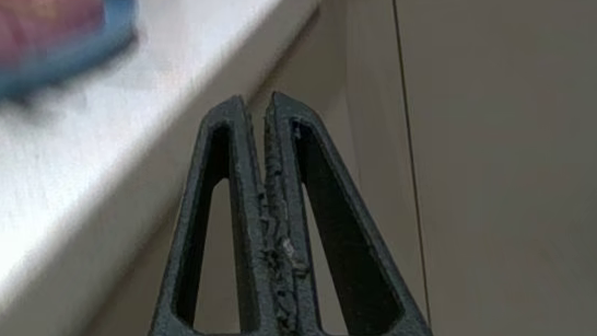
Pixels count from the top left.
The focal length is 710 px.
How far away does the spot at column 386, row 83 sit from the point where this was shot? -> 33.7 in from the camera.
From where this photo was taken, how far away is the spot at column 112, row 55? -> Roughly 19.6 in.
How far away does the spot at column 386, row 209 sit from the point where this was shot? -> Somewhere near 36.8 in.
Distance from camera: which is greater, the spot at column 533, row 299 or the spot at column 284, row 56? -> The spot at column 533, row 299 is the farther one.
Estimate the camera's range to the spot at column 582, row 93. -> It's roughly 31.9 in from the lens.
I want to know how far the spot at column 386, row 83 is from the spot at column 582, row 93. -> Roughly 8.1 in in a straight line.
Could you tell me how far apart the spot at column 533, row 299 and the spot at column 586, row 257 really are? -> Around 3.5 in, point to point.
